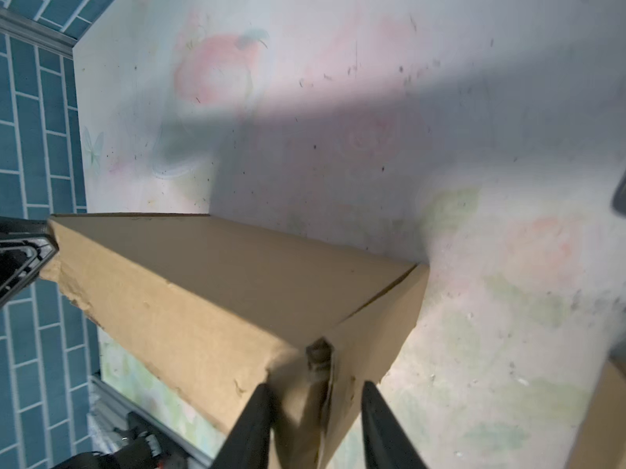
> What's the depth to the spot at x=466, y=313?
approximately 20.1cm
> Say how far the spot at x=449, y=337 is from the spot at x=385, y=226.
approximately 9.8cm
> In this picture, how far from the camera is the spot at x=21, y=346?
approximately 55.5cm
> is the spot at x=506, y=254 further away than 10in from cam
no
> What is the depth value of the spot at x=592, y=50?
approximately 16.2cm
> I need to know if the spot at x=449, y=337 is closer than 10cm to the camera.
no
